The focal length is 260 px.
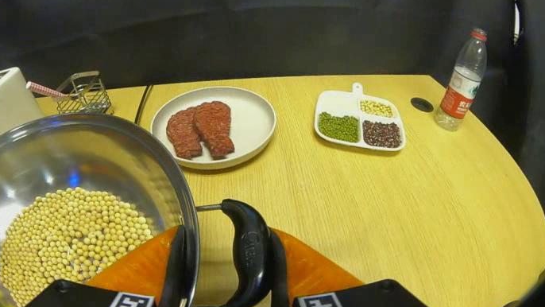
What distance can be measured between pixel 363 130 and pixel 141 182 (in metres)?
0.35

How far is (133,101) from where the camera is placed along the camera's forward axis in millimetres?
464

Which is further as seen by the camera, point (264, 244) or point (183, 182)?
point (183, 182)

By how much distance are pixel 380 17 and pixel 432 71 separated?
0.904 feet

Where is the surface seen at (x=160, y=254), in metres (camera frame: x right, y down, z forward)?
(-0.051, 0.058, 0.107)

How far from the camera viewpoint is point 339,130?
41.4 cm

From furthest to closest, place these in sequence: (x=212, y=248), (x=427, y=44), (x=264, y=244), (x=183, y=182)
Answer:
(x=427, y=44)
(x=212, y=248)
(x=183, y=182)
(x=264, y=244)

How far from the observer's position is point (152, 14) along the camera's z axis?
1.365 feet

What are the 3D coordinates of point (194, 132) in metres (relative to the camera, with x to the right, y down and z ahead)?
(-0.121, -0.036, 0.380)

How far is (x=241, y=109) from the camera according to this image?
45.1 centimetres

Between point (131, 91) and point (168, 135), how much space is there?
241 mm

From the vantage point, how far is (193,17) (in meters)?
0.44

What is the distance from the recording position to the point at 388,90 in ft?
1.79

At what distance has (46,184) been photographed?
0.625 feet

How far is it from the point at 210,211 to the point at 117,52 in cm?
47.1

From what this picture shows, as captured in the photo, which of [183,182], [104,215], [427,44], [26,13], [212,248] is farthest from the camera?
[427,44]

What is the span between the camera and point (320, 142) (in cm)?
40.8

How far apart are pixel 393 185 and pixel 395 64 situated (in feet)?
1.42

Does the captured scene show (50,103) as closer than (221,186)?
No

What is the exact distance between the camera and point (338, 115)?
44.2cm

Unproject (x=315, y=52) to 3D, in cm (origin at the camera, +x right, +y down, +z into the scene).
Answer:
(10.9, -25.9, 54.8)

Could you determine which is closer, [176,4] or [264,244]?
[264,244]

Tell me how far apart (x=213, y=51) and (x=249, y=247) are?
510 mm
